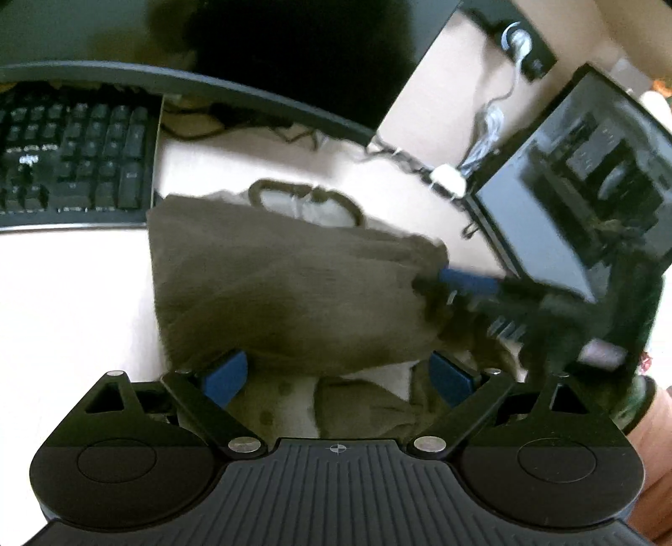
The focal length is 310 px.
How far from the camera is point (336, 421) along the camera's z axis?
0.643 feet

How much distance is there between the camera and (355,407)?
206 millimetres

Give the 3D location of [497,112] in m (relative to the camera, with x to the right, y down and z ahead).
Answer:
(0.312, -0.326, 0.496)

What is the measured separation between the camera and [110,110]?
0.177 meters

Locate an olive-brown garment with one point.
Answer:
[284,285]

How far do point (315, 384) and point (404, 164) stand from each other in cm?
47.0

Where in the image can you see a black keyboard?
(71,154)

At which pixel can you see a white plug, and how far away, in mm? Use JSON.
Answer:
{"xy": [447, 177], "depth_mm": 558}

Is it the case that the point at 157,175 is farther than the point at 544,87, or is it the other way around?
the point at 544,87

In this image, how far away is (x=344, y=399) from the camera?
0.207 meters

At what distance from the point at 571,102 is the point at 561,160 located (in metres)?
0.127

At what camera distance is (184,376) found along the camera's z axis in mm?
89

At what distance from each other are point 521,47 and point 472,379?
0.534 meters

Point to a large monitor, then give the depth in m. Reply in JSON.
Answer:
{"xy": [252, 46], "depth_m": 0.178}

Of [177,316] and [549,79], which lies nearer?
[177,316]

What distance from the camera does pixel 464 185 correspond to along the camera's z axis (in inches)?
22.38

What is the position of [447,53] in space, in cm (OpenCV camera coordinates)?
(18.1, -37.8, 40.0)

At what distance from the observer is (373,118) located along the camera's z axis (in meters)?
0.258

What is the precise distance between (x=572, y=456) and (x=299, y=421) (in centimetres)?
17.4

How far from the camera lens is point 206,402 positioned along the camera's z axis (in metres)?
0.075

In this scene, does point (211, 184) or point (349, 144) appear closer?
point (211, 184)
